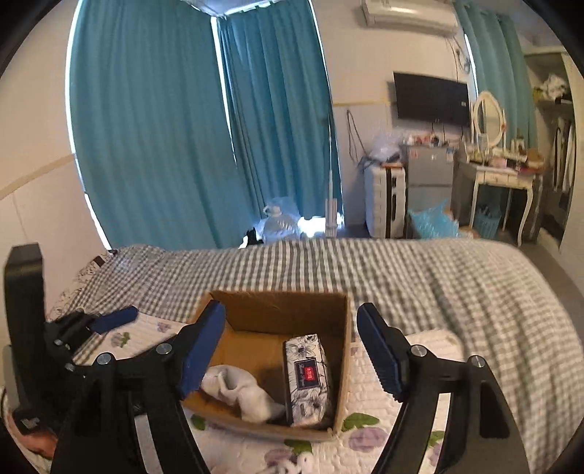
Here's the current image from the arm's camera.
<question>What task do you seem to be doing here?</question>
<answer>I seem to be putting items into a box or taking them out of it.</answer>
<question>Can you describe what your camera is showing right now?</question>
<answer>My black gripper is above a bed where an open brown box holds a pale bundled cloth and a patterned package, with teal curtains and furniture in the background.</answer>
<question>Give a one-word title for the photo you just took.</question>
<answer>Bedroom</answer>
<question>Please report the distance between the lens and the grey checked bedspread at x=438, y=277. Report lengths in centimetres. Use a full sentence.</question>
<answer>The range from the camera to the grey checked bedspread at x=438, y=277 is 40.2 cm.</answer>
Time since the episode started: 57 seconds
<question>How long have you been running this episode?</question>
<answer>57 seconds</answer>
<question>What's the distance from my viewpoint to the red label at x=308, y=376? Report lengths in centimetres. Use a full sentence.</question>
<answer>The red label at x=308, y=376 sits 22.2 cm from the camera.</answer>
